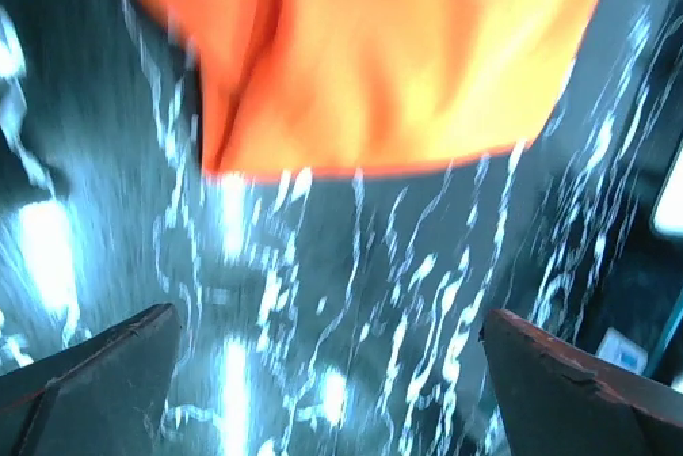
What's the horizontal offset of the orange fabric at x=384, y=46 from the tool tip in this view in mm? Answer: right by 16 mm
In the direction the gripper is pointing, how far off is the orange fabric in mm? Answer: approximately 79 mm
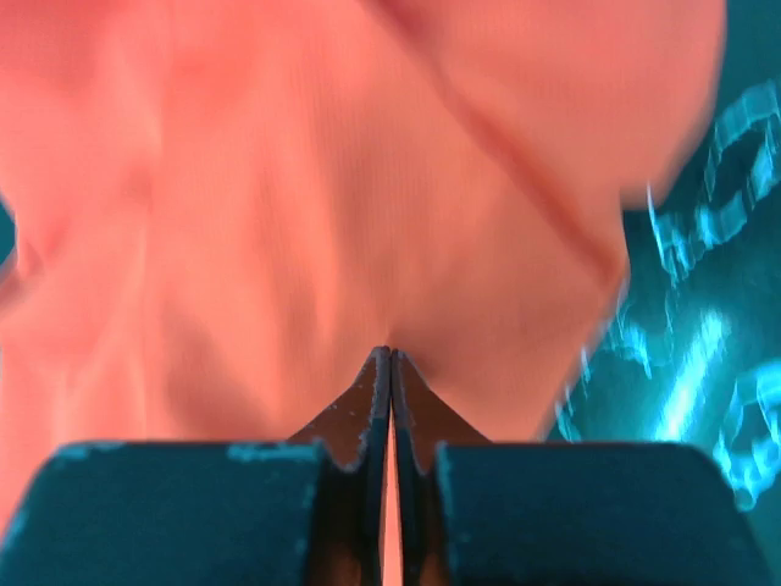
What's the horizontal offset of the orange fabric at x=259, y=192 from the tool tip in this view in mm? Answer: left by 38 mm
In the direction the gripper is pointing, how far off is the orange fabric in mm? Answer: approximately 33 mm
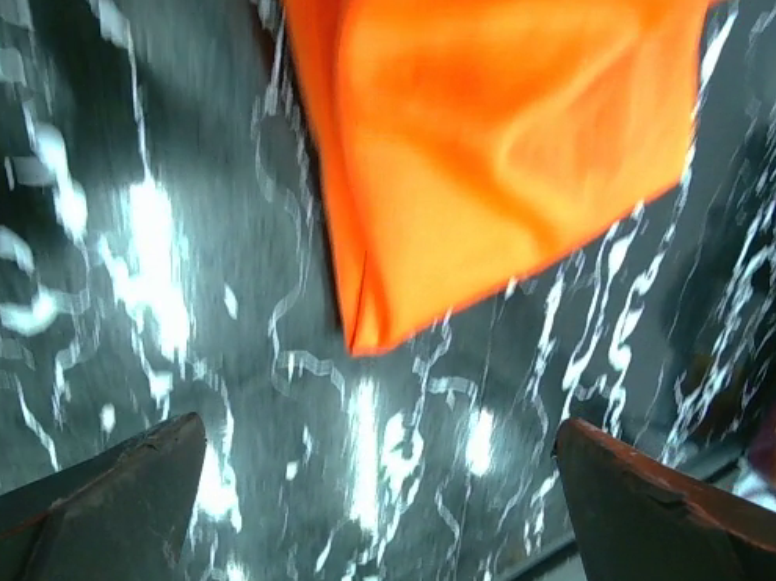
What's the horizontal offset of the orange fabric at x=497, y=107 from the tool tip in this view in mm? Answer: right by 35 mm
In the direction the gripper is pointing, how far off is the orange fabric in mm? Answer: approximately 96 mm
